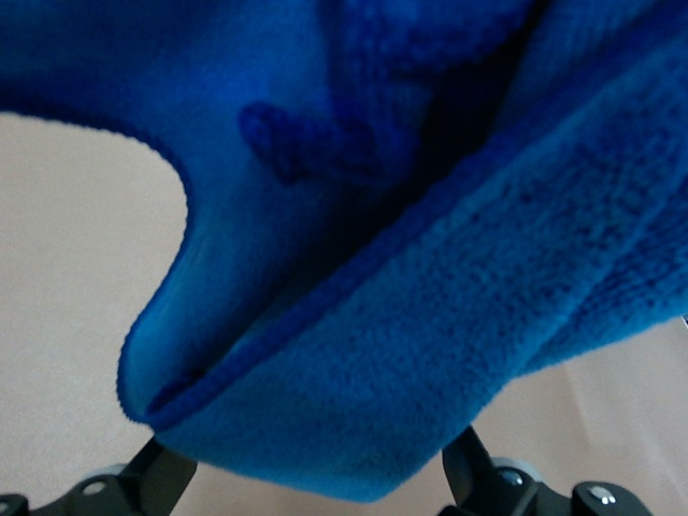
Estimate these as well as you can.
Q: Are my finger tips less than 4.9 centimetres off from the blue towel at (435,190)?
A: No.
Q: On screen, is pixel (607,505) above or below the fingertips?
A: Below.
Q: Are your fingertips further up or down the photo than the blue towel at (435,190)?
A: Down.
